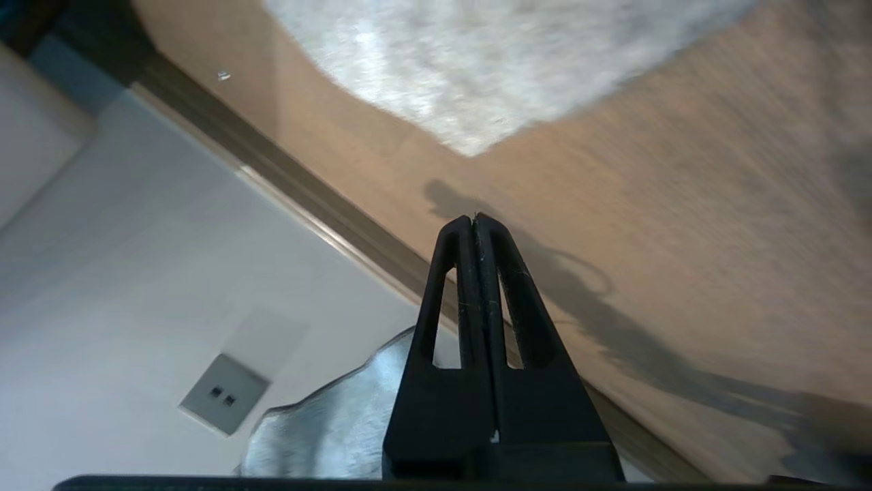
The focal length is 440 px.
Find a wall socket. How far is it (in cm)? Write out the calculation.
Pixel: (222, 397)
Edge pixels: (201, 377), (249, 412)
Span in the image = sqrt((249 - 201)^2 + (412 - 377)^2) = 59 px
Actual span ≈ 8.6 cm
Distance = focal length * actual span / span in the image = 440 * 8.6 / 59 = 64.1 cm
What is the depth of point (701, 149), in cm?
20.4
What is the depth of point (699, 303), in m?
0.329
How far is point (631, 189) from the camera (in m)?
0.263
